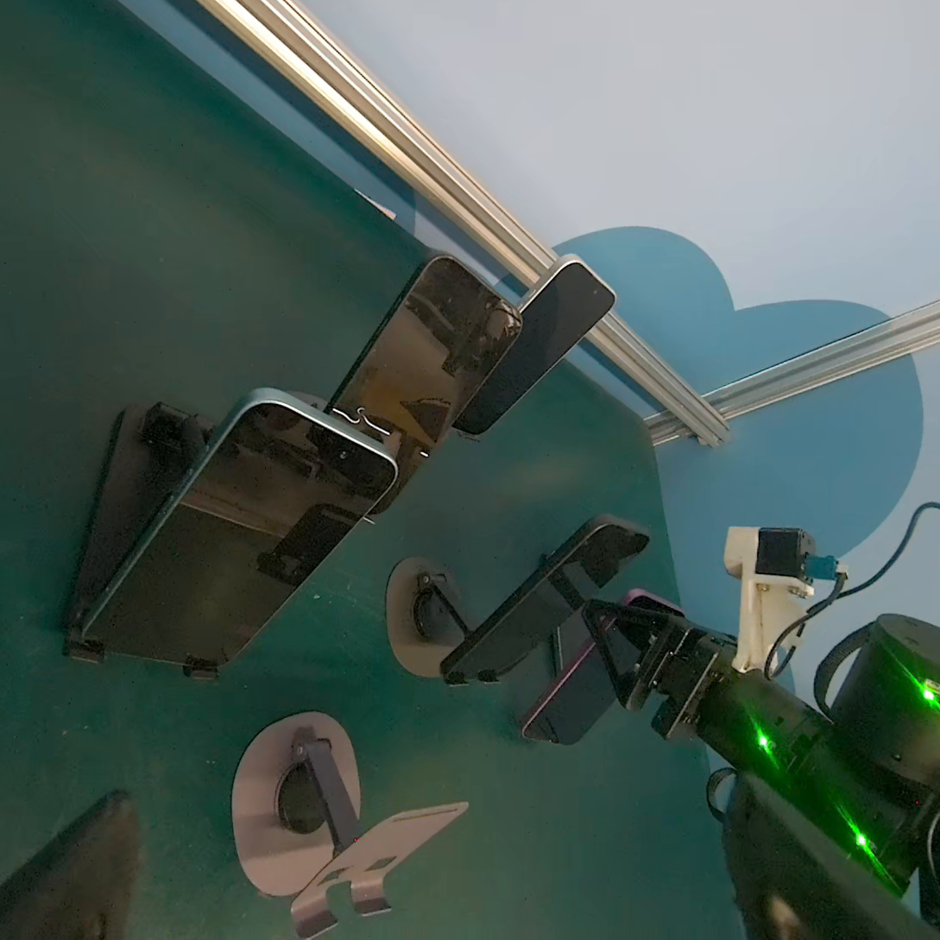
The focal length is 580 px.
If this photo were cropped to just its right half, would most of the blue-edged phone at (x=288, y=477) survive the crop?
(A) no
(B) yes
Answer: A
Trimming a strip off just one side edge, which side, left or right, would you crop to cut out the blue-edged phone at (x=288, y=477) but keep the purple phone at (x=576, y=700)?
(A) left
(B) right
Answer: A
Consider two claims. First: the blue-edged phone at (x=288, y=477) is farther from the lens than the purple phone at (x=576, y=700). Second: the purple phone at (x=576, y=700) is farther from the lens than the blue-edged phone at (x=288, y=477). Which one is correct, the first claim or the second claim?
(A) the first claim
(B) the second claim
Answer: B
